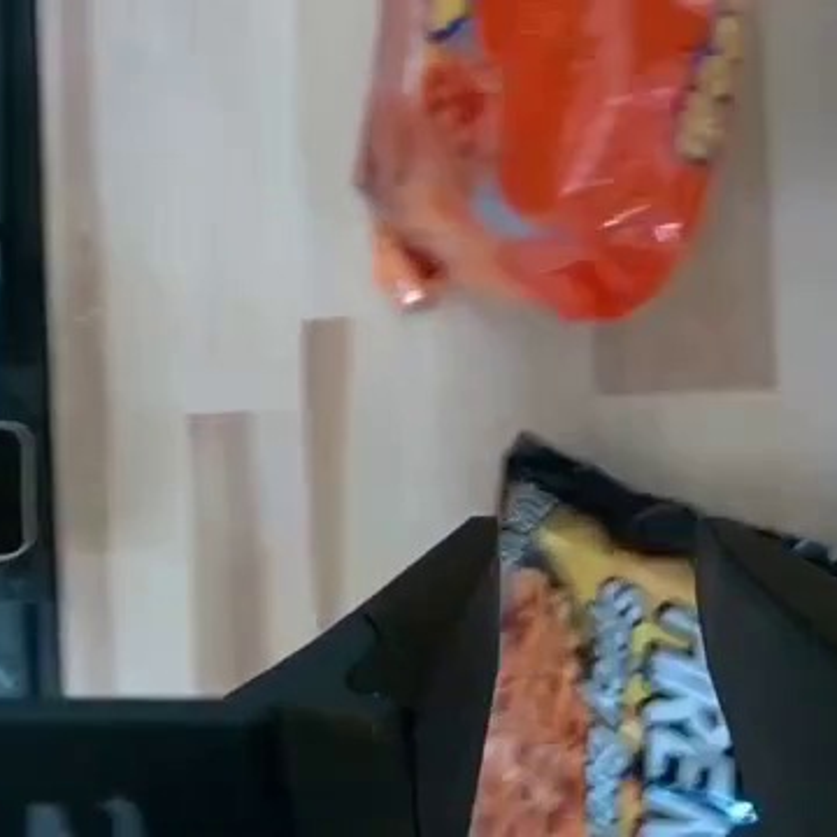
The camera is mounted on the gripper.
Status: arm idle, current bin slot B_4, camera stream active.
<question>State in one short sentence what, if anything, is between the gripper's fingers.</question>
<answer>A printed snack-style packet is between the gripper's fingers.</answer>
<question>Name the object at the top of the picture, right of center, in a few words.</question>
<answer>A shiny plastic food packet</answer>
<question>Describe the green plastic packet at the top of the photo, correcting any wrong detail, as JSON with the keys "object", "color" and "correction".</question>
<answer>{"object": "plastic packet", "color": "red-orange", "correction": "The packet at the top is red-orange, not green."}</answer>
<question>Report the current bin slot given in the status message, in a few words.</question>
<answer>Bin slot B_4</answer>
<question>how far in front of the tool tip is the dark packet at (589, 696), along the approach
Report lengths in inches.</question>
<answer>Approximately 1.4 in.</answer>
